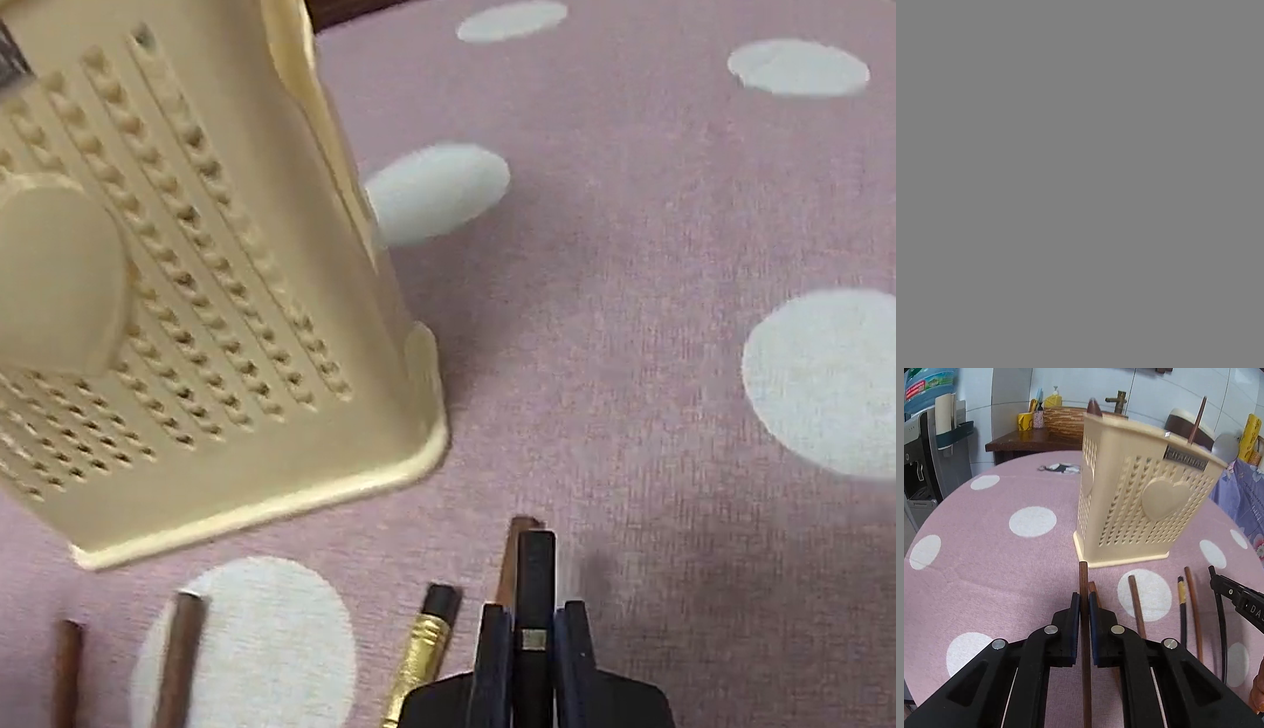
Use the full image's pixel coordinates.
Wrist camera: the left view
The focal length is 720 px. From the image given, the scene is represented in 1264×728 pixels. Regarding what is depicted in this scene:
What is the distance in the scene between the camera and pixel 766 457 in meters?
0.164

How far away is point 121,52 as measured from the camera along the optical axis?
4.05 inches

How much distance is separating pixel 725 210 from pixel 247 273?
16.8 cm

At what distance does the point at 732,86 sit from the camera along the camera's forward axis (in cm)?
29.4

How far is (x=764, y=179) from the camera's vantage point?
0.240 m

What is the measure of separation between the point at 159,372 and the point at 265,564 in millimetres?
63

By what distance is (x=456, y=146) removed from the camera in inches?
12.34

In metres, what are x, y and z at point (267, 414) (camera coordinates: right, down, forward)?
(-0.044, 0.011, 0.172)

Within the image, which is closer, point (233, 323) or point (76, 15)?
point (76, 15)

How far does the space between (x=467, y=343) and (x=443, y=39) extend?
0.283m

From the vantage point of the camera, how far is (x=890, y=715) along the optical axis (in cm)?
11.2

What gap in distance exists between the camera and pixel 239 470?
0.606 feet

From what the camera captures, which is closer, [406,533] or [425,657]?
[425,657]

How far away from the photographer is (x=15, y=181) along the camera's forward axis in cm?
11.5

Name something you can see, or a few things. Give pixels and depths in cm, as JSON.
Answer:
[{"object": "black chopstick", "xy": [533, 602], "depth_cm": 11.5}]

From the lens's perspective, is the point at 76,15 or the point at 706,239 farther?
the point at 706,239

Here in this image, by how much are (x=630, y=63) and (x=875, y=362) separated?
222 mm

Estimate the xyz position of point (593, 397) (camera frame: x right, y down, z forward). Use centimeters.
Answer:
(4.0, 0.9, 19.3)
